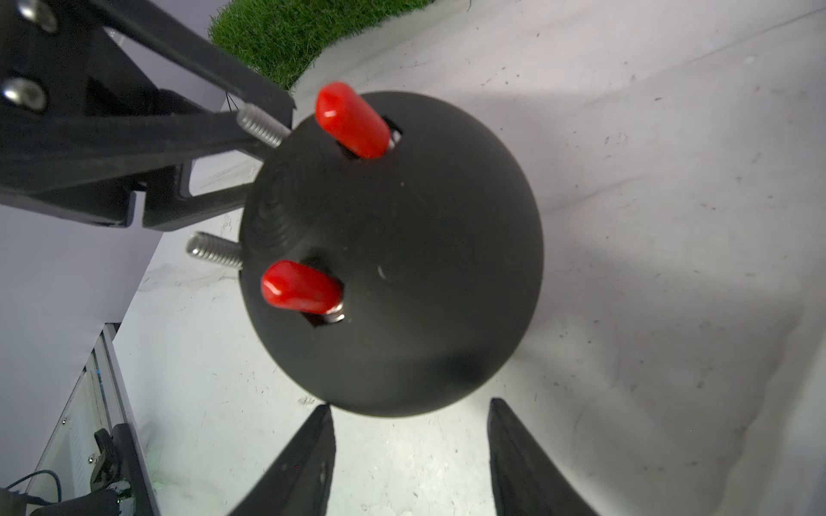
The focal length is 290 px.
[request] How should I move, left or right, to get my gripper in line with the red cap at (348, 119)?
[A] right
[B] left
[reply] B
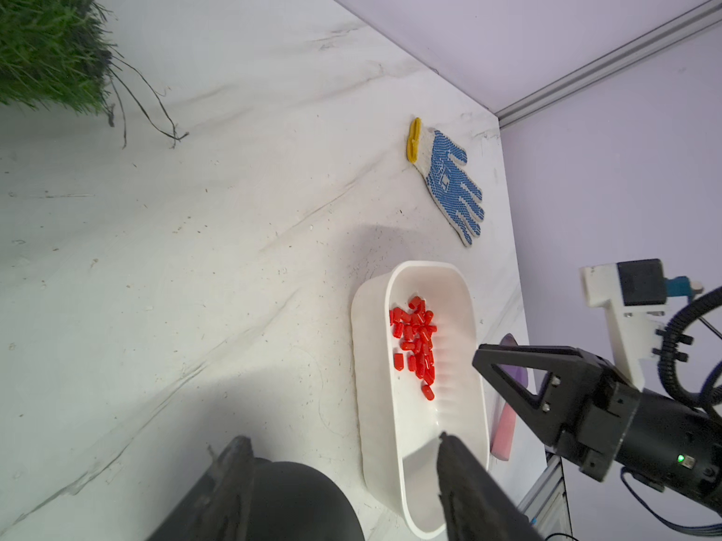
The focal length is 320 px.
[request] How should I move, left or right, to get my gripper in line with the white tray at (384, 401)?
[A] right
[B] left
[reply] A
